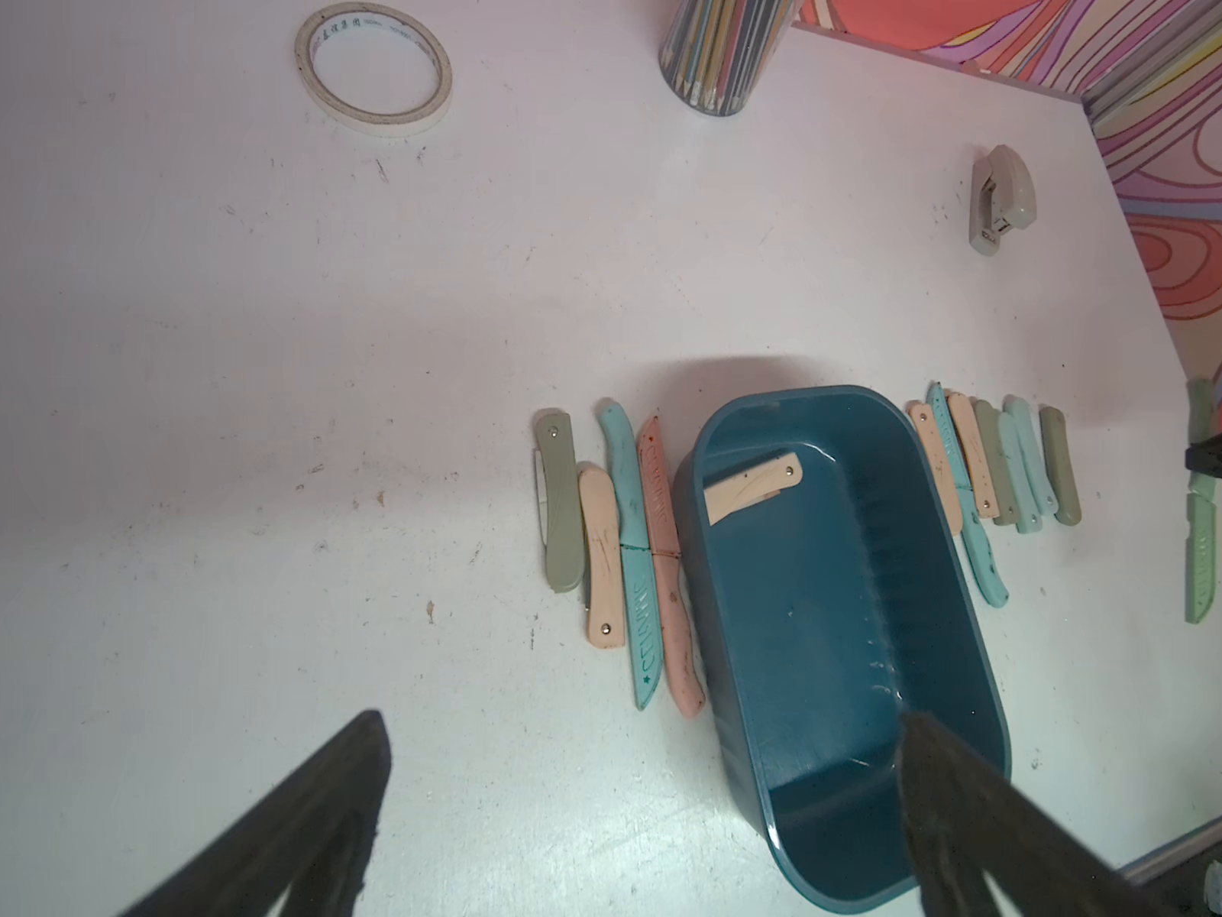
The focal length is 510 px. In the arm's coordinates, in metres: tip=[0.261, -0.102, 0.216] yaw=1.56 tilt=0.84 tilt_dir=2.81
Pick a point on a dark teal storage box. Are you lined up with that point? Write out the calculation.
Dark teal storage box: at (837, 604)
Going straight down, the gripper lands at: (510, 669)
Error right in the image ≈ 0.211 m
Error up in the image ≈ 0.033 m
Image right, in the arm's axes = (cos(yaw), sin(yaw)) = (cos(1.56), sin(1.56)) = (0.011, 1.000)
Image up, in the arm's axes = (-sin(yaw), cos(yaw)) = (-1.000, 0.011)
Move = error right * image right + error up * image up = 0.211 * (0.011, 1.000) + 0.033 * (-1.000, 0.011) = (-0.031, 0.211) m
Target = tip + move = (0.261, -0.102) + (-0.031, 0.211) = (0.230, 0.109) m
Distance to move = sqrt((-0.031)^2 + 0.211^2) = 0.213 m
Lined up (within 0.02 m)? 0.213 >= 0.02, so no
